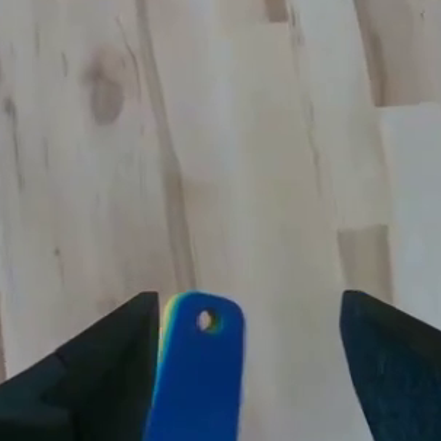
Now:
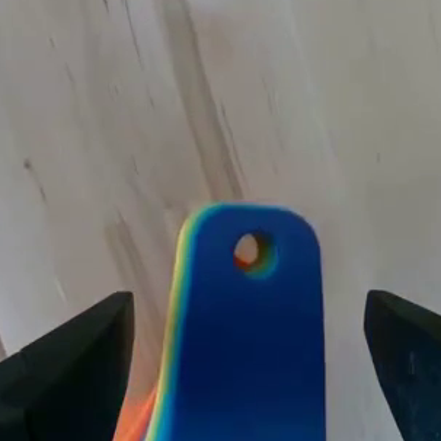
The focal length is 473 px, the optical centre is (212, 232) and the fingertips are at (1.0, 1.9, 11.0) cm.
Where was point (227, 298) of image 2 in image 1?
[191, 349]
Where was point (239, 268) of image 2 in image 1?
[198, 330]
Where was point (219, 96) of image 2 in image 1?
[191, 227]
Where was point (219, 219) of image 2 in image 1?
[189, 299]
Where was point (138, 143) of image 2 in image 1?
[134, 248]
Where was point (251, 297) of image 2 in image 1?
[204, 350]
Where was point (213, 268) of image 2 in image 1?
[184, 329]
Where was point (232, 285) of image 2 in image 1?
[194, 341]
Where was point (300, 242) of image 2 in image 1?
[234, 319]
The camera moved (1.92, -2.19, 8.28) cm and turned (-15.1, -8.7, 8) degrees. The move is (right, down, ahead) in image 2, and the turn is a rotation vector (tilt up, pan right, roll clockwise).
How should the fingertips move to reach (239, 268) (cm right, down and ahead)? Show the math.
In image 1: (198, 330)
Lens distortion: small
Corrected for the turn = (198, 330) rotated by (15.1, 8.7, -8) degrees = (275, 200)
Disparity in y = 200 - 268 = -68 px
Pixels from centre = 200 - 232 = -32 px
Depth = (focal length · move down - pixels from centre · move ahead) / disparity = (473 · (-2.19) - (-32) · 8.28) / (-68) = (-1035.87 - (-264.96)) / (-68) = -770.91 / (-68) = 11.3 cm
Right of the camera = (x - centre x) · depth / focal length = (239 - 212) · 11.3 / 473 = 0.6 cm
Down from the camera = (y - centre y) · depth / focal length = (268 - 232) · 11.3 / 473 = 0.9 cm
From the fingertips = (right, down, depth) - fingertips = (0.6, 0.9, 11.3) - (1.0, 1.9, 11.0) = (-0.4, -1.0, 0.3) cm
Between the fingers? maybe
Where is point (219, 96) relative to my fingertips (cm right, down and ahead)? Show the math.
In image 1: (191, 227)
Lens distortion: small
Corrected for the turn = (191, 227) rotated by (15.1, 8.7, -8) degrees = (254, 97)
Disparity in x = 254 - 219 = 35 px
Pixels from centre = 254 - 212 = 42 px
Depth = (focal length · move right - pixels from centre · move ahead) / disparity = (473 · 1.92 - 42 · 8.28) / 35 = (908.16 - 347.76) / 35 = 560.4 / 35 = 16.0 cm
Right of the camera = (x - centre x) · depth / focal length = (219 - 212) · 16.0 / 473 = 0.2 cm
Down from the camera = (y - centre y) · depth / focal length = (96 - 232) · 16.0 / 473 = -4.6 cm
From the fingertips = (right, down, depth) - fingertips = (0.2, -4.6, 16.0) - (1.0, 1.9, 11.0) = (-0.8, -6.5, 5.0) cm
Between the fingers? no
